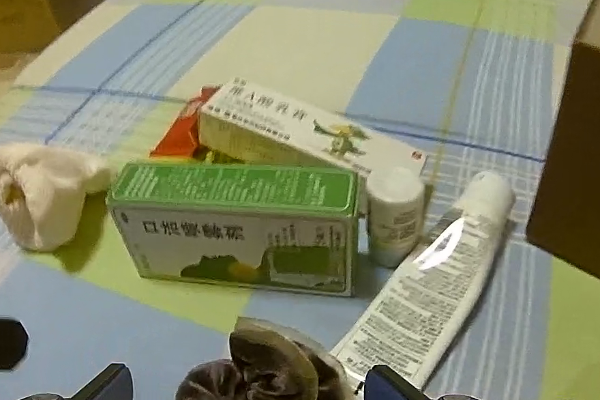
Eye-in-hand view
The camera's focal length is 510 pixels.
Scanning this photo from bottom to top, which of the white tube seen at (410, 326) or the small white bottle seen at (394, 190) do you reach last?
Answer:
The small white bottle.
If you index the photo as a matrix with rows counted from the top, does the white tube sit in a later row than the small white bottle seen at (394, 190)?
Answer:
Yes.
